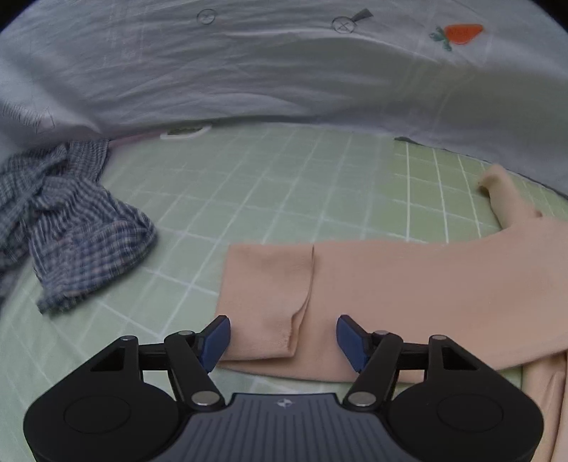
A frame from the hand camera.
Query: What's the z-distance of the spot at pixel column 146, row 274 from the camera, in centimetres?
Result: 20.5 cm
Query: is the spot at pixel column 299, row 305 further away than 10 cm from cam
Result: yes
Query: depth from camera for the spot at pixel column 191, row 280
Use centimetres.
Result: 19.7 cm
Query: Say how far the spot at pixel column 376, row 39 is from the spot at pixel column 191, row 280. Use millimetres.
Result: 326 mm
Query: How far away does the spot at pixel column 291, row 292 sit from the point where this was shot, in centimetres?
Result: 17.2 cm
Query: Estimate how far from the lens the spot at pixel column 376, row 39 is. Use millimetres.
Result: 216 mm
